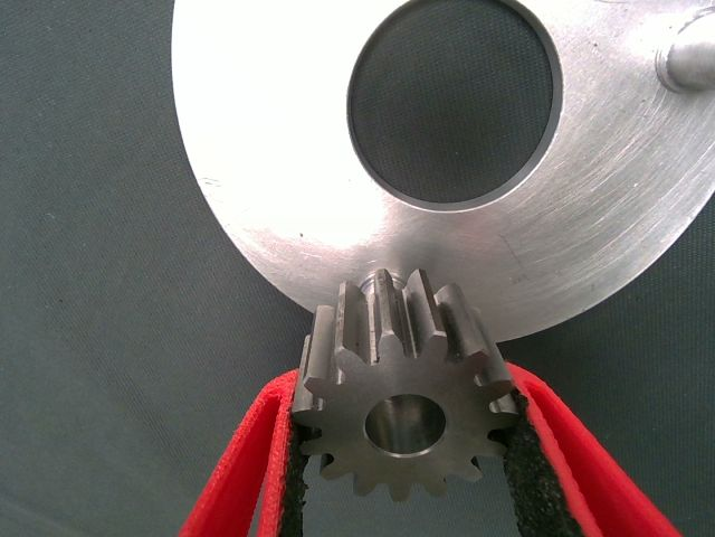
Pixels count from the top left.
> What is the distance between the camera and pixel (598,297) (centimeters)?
Its depth is about 11.9 centimeters.
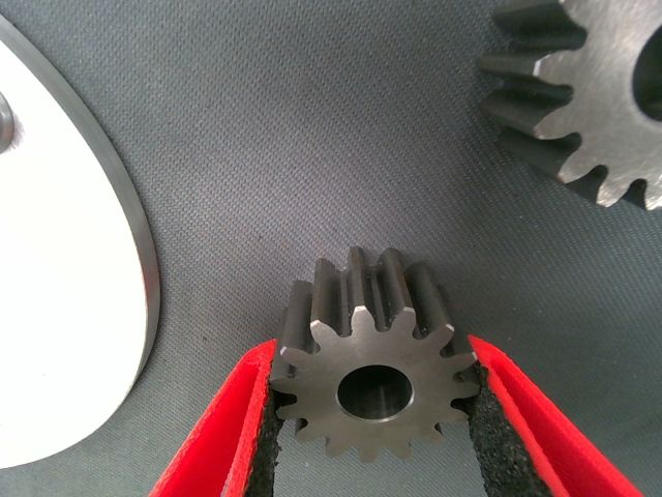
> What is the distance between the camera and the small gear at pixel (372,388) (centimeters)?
Its depth is about 9.0 centimeters.
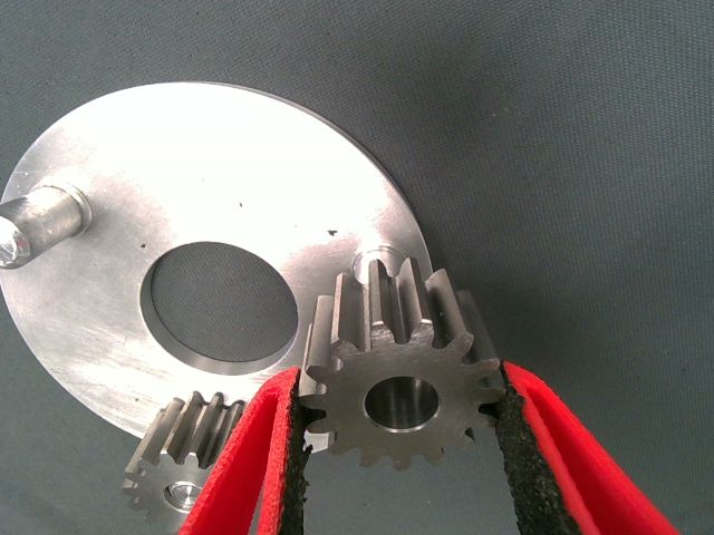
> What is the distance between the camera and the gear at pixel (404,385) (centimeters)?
Its depth is about 9.3 centimeters.
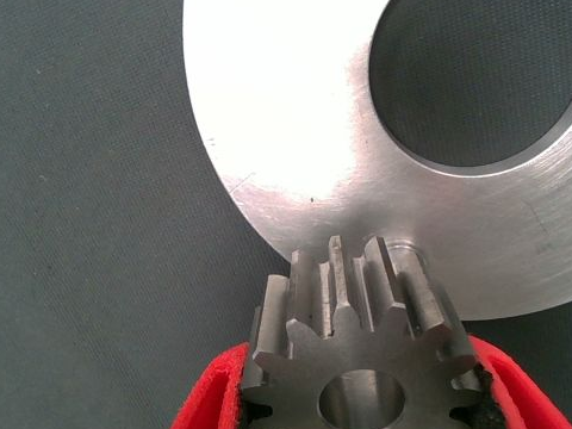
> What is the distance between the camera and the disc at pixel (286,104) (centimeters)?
Its depth is about 11.1 centimeters.
